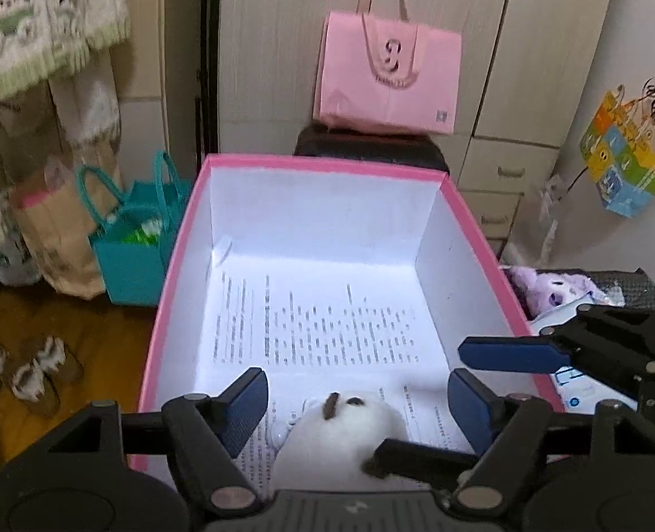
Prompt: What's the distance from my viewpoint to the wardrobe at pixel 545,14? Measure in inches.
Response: Around 34.5 inches

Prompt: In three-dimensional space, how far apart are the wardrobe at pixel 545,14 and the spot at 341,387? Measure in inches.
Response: Around 44.0 inches

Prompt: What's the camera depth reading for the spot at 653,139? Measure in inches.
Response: Around 28.7 inches

